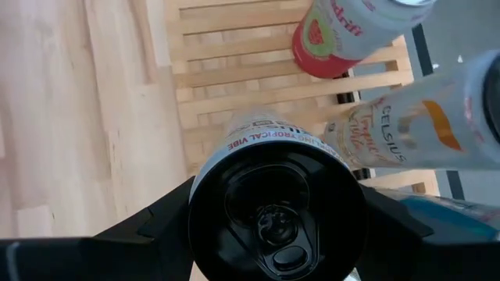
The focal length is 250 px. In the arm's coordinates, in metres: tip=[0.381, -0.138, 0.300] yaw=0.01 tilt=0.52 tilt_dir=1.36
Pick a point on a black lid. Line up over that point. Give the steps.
Black lid: at (278, 207)
Going straight down, the gripper lands at: (272, 185)
Offset right in the image: about -0.006 m (measured parallel to the ground, though from here the point appears right of the landing spot)
Offset up in the image: about -0.006 m
Image right, in the arm's axes = (cos(yaw), sin(yaw)) = (cos(0.01), sin(0.01)) = (1.000, 0.010)
Image up, in the arm's axes = (-sin(yaw), cos(yaw)) = (-0.010, 1.000)
Move = offset right * image right + offset up * image up = -0.006 * (1.000, 0.010) + (-0.006) * (-0.010, 1.000) = (-0.006, -0.006) m
New position = tip + move = (0.381, -0.138) + (-0.006, -0.006) = (0.375, -0.144) m
Distance to move = sqrt((-0.006)^2 + (-0.006)^2) = 0.008 m
Already lined up (within 0.02 m)? 0.008 < 0.02, so yes
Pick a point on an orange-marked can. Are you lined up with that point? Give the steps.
Orange-marked can: at (423, 117)
Going straight down, the gripper lands at: (272, 185)
Offset right in the image: about 0.081 m
Offset up in the image: about 0.034 m
Image right, in the arm's axes = (cos(yaw), sin(yaw)) = (cos(0.01), sin(0.01)) = (1.000, 0.010)
Image up, in the arm's axes = (-sin(yaw), cos(yaw)) = (-0.010, 1.000)
Move = offset right * image right + offset up * image up = 0.081 * (1.000, 0.010) + 0.034 * (-0.010, 1.000) = (0.081, 0.035) m
New position = tip + move = (0.381, -0.138) + (0.081, 0.035) = (0.462, -0.103) m
Distance to move = sqrt(0.081^2 + 0.035^2) = 0.088 m
Lined up (within 0.02 m)? 0.088 >= 0.02, so no
